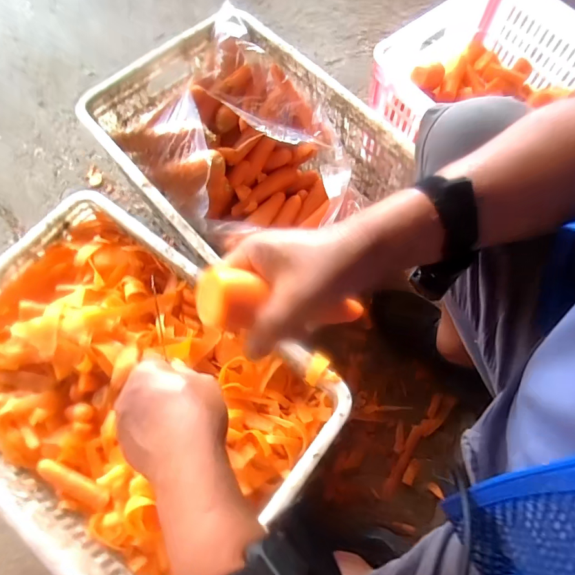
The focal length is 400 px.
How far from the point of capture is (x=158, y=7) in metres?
1.08

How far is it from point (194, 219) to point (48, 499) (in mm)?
464

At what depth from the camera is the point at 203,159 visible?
661 millimetres

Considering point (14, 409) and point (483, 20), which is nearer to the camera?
point (14, 409)

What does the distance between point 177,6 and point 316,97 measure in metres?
0.67

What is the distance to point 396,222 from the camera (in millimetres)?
276

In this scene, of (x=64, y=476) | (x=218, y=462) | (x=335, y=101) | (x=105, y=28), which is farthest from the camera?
(x=105, y=28)

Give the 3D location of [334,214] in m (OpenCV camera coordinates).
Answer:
(0.082, -0.127, 0.681)

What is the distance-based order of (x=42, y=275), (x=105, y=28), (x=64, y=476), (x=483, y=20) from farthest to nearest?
(x=105, y=28) → (x=483, y=20) → (x=42, y=275) → (x=64, y=476)

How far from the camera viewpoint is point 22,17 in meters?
1.13

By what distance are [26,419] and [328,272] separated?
1.585 feet

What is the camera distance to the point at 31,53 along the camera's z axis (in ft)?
3.31

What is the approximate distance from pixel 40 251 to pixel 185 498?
1.575ft

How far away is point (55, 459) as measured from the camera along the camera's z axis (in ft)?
1.73

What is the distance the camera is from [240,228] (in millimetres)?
706

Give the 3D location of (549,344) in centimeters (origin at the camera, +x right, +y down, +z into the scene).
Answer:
(17.9, 3.9, 26.4)

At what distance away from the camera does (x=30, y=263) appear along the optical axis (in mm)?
590

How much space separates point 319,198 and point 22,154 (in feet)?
2.37

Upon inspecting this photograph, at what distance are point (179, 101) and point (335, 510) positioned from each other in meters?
0.74

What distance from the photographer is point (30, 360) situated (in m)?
0.55

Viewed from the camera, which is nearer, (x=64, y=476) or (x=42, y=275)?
(x=64, y=476)

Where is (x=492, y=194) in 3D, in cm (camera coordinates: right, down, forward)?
(15.1, -6.9, 28.5)
